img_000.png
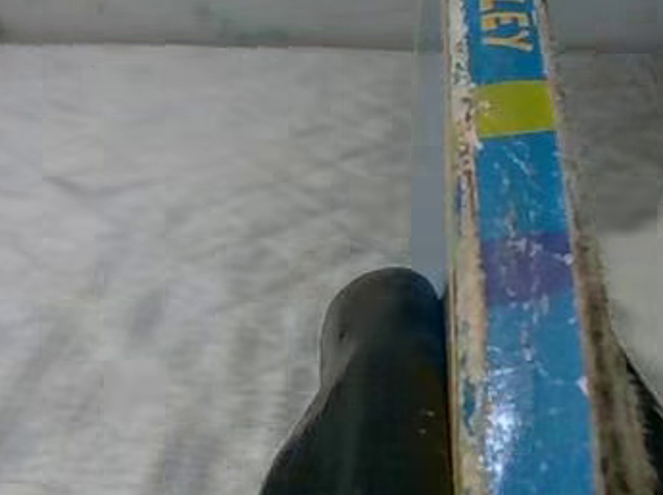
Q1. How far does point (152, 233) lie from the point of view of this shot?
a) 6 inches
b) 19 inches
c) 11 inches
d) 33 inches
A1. d)

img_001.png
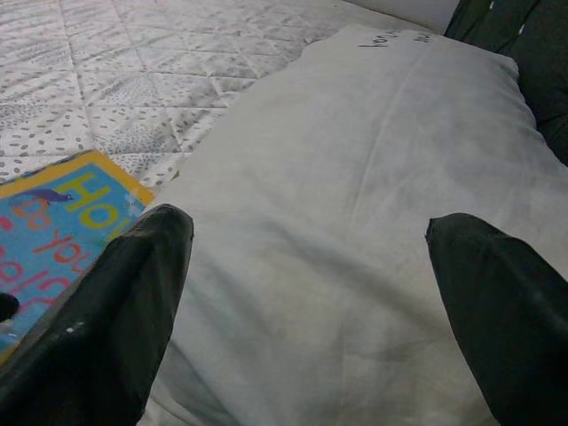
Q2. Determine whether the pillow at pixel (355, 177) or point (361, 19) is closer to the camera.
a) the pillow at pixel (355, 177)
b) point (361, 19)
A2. a)

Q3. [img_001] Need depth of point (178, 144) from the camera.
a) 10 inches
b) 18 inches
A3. b)

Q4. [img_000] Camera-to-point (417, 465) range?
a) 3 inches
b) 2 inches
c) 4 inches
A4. a)

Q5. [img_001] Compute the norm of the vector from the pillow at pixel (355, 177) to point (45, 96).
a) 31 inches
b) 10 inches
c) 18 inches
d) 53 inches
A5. c)

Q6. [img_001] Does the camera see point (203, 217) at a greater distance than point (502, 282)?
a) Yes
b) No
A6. a)

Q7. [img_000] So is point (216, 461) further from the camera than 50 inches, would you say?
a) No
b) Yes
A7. a)

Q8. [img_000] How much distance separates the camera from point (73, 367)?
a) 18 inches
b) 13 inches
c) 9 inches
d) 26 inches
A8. d)

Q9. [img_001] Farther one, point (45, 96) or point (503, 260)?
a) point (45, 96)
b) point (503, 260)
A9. a)

